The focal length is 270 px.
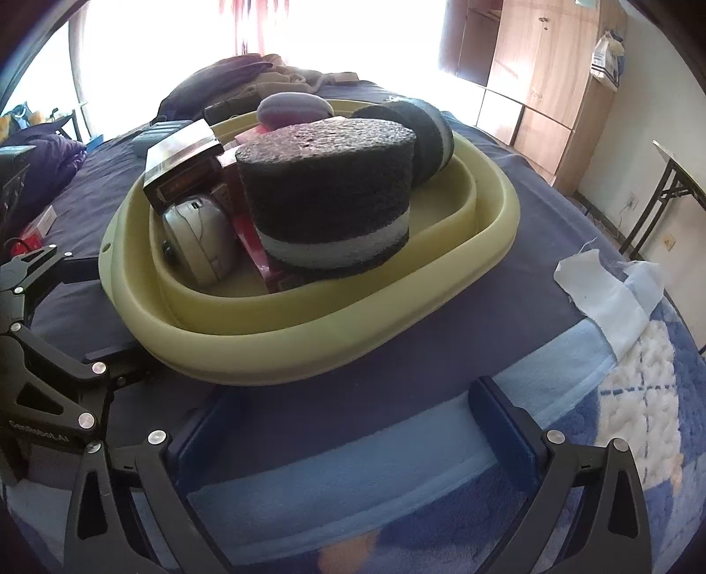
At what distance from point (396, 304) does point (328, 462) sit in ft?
0.20

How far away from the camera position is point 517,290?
0.14 meters

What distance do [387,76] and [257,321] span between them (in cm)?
213.9

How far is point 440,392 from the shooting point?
103 millimetres

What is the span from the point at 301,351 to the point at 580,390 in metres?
0.13

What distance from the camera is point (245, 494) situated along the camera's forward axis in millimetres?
76

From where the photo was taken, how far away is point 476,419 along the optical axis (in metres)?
0.09

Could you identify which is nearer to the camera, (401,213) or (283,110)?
(401,213)

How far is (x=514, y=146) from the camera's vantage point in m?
1.32

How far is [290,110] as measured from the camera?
0.13m

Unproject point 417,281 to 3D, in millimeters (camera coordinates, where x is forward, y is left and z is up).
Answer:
(81, -19, 6)

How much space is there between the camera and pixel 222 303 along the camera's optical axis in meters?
0.09

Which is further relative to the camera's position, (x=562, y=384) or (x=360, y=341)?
(x=562, y=384)

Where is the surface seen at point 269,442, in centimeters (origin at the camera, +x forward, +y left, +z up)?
(8.9, 3.1, -5.2)

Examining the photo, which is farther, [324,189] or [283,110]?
[283,110]

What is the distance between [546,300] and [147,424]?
0.697ft

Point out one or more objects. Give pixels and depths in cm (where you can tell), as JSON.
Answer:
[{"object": "purple oval pouch", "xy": [294, 111], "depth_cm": 13.4}, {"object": "pale band", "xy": [338, 246]}, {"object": "white round case", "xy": [199, 239], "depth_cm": 9.7}, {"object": "pale green basin", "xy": [283, 349], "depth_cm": 6.9}]

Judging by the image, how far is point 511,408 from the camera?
3.05 inches
